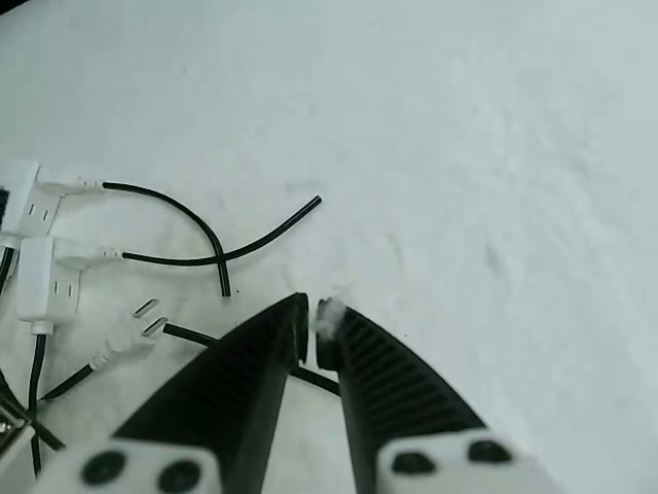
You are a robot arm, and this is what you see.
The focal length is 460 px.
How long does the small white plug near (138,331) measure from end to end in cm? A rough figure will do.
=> 5 cm
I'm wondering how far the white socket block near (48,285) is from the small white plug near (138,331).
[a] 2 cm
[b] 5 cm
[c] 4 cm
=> b
